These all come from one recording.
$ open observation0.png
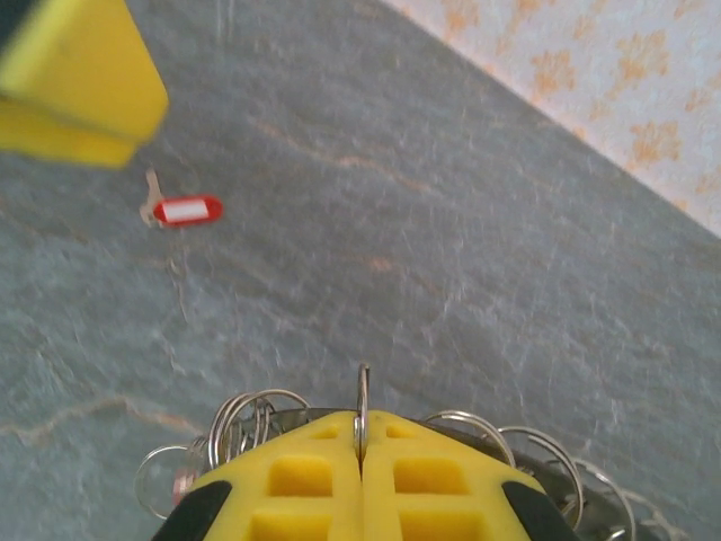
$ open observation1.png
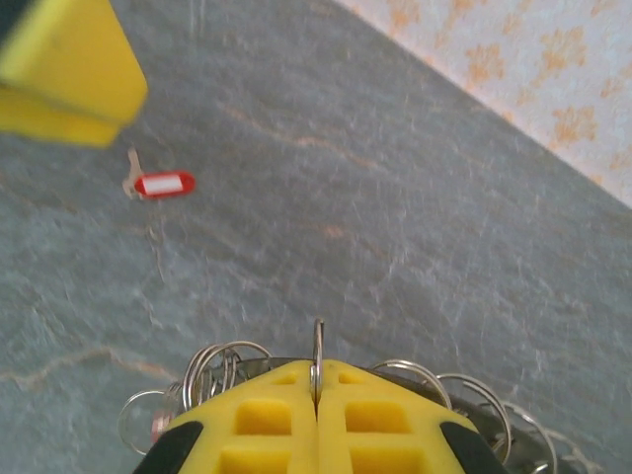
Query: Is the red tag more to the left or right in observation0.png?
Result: Left
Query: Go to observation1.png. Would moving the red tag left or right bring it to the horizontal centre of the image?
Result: Right
